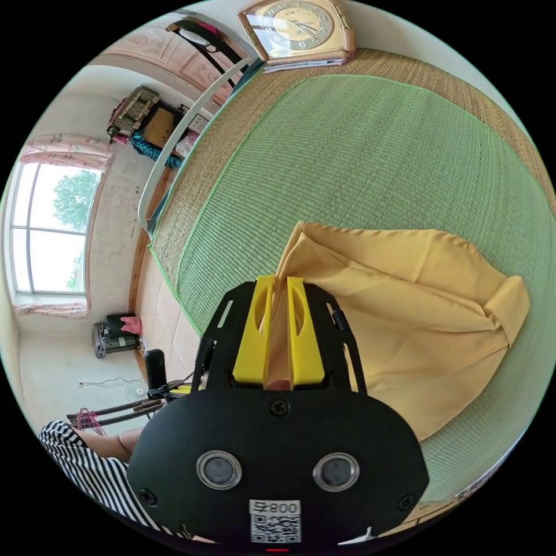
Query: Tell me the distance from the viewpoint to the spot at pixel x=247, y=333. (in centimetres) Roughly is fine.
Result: Maybe 8 centimetres.
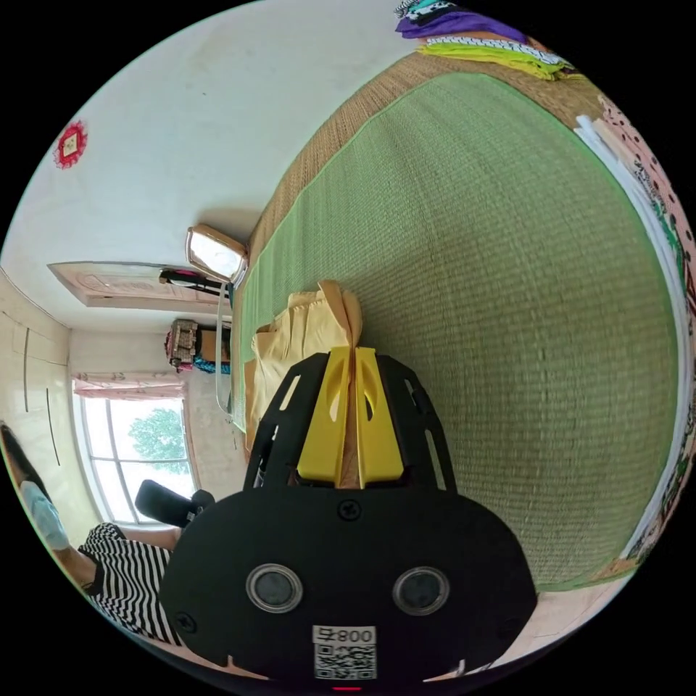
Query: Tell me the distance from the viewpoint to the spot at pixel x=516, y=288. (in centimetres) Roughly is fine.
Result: Maybe 12 centimetres.
